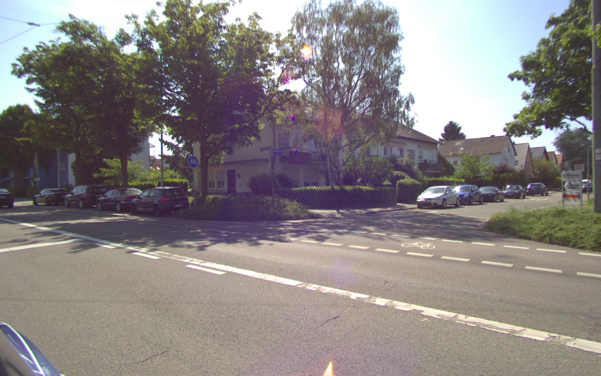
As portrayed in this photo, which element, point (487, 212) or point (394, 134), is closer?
point (487, 212)

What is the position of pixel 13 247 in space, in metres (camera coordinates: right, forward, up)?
(-6.98, 8.16, -1.42)

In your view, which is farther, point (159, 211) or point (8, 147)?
point (8, 147)

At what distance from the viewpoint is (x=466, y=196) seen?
2540 cm

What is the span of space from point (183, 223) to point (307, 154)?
14.4 meters

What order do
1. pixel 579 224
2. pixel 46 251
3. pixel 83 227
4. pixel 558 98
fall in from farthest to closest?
1. pixel 558 98
2. pixel 83 227
3. pixel 579 224
4. pixel 46 251

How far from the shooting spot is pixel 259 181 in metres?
21.9

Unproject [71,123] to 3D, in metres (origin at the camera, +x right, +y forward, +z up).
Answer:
(-20.97, 30.60, 5.72)

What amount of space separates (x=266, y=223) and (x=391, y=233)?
5804 mm

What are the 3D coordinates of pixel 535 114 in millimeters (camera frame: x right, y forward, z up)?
(10939, 15785, 3317)

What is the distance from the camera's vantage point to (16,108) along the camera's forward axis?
50.9 m

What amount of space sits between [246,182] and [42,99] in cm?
2040

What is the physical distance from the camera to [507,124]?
17.2 metres

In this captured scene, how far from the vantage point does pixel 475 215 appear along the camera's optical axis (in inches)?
678

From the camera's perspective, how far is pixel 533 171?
6987cm

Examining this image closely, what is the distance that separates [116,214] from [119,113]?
9579mm

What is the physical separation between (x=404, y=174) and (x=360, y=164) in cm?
506

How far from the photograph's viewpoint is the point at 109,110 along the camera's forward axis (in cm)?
2150

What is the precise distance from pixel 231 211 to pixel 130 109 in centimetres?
1368

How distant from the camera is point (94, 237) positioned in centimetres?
948

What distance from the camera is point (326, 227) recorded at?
39.0 feet

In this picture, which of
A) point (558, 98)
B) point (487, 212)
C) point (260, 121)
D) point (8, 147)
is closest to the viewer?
point (558, 98)

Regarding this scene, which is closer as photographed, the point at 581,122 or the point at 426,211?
the point at 581,122
